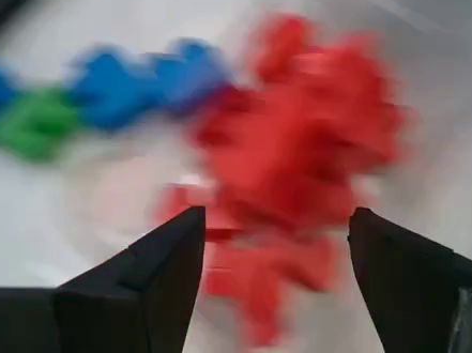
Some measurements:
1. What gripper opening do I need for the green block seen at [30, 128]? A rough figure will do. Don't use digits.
six centimetres
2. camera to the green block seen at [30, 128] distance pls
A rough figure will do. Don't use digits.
twenty-seven centimetres
